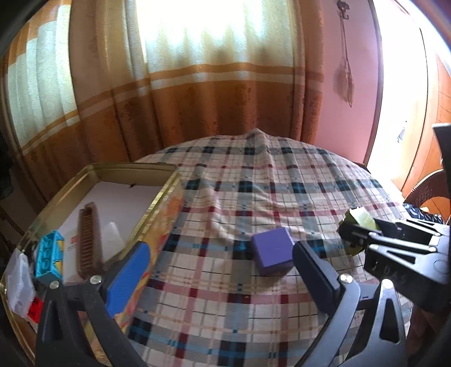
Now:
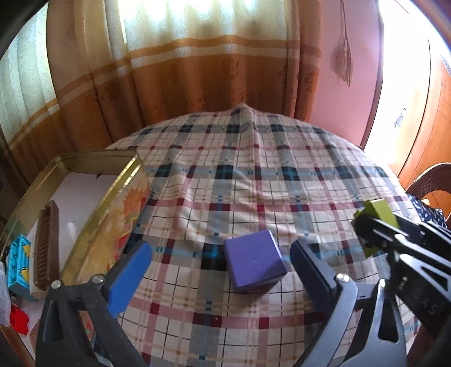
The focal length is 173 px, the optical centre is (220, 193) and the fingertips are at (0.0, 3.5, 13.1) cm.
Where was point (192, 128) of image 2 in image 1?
[214, 150]
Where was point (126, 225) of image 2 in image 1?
[167, 226]
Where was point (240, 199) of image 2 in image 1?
[259, 208]
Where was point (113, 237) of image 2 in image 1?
[158, 235]
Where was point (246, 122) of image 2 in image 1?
[260, 146]
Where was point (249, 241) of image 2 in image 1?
[270, 235]
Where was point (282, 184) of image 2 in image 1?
[292, 196]
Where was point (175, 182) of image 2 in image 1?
[205, 194]
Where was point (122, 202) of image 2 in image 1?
[166, 207]
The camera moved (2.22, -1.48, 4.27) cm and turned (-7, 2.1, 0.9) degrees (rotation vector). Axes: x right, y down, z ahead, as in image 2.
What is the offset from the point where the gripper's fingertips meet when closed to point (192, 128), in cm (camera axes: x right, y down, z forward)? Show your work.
Same point in image 1: (214, 150)
Lens distortion: too large to triangulate
Depth by eye ~ 27.9 cm
Right of the camera ~ -4.8 cm
Down from the camera ~ -11.0 cm
From the fingertips = (right, down, depth) - fingertips = (-4.8, -11.0, 27.9) - (0.0, 3.5, 13.1) = (-4.8, -14.5, 14.8) cm
Between the fingers? no
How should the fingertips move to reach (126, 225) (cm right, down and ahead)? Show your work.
Same point in image 1: (167, 226)
Lens distortion: too large to triangulate
Depth by eye ~ 14.2 cm
Right of the camera ~ -8.7 cm
Down from the camera ~ 3.0 cm
From the fingertips = (right, down, depth) - fingertips = (-8.7, 3.0, 14.2) - (0.0, 3.5, 13.1) = (-8.7, -0.5, 1.1) cm
Between the fingers? no
